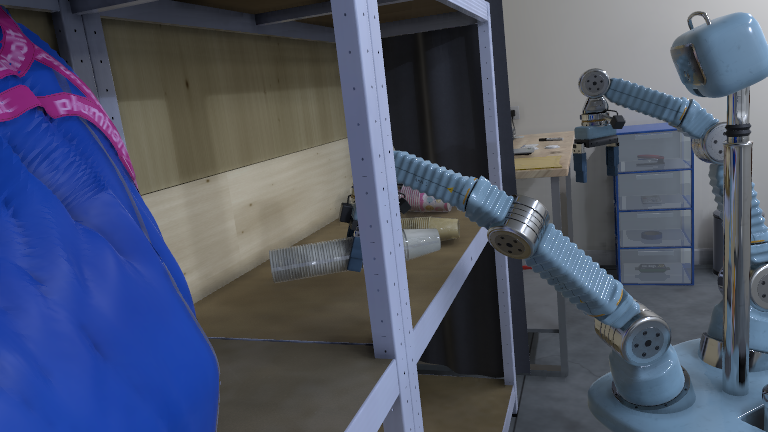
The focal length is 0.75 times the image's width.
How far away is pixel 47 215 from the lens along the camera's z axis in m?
0.47

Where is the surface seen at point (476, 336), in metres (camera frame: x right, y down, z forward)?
(0.352, 0.458, 2.206)

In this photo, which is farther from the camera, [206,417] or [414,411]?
[414,411]

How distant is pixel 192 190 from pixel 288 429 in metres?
0.71

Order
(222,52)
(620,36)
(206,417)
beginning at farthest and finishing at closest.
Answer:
(620,36) → (222,52) → (206,417)

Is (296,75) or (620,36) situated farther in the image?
(620,36)

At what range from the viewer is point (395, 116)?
2.19 metres

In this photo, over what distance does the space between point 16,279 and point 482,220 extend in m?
0.82

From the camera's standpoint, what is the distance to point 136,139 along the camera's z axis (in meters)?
1.14

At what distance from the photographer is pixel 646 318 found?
114.5 cm

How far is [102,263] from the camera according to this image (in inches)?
19.76

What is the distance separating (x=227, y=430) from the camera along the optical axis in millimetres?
750

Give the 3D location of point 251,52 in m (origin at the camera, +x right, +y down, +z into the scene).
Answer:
(-0.352, -0.434, 1.540)

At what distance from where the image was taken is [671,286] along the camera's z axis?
3.25 meters

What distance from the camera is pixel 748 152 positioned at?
1121 millimetres

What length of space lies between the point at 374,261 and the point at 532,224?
1.198ft

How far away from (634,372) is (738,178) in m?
0.44

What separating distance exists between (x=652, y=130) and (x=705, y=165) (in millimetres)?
573

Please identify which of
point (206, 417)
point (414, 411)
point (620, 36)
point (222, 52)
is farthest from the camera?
point (620, 36)

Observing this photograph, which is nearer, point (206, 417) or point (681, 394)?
point (206, 417)

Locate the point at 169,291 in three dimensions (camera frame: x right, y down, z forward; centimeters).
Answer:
(-21.2, 7.4, 57.2)

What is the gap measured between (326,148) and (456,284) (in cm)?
83.2

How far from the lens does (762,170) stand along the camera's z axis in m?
3.34
